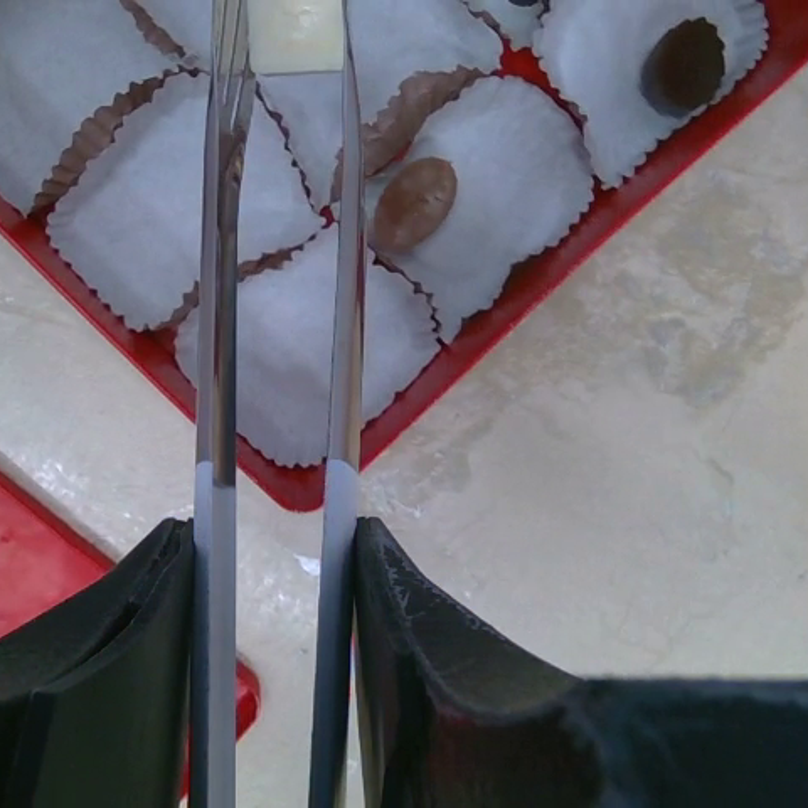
**Question:** Report the distance the chocolate at (416, 201) lies ahead of the fingertips along the gripper's heading. Answer in cm. No need to be exact. Reply in plain English.
**Answer:** It's 15 cm.

**Question:** teleop check: sideways distance from claw to the chocolate at (416, 201) in cm? No need to be exact. Reply in plain English.
**Answer:** 4 cm right, more or less.

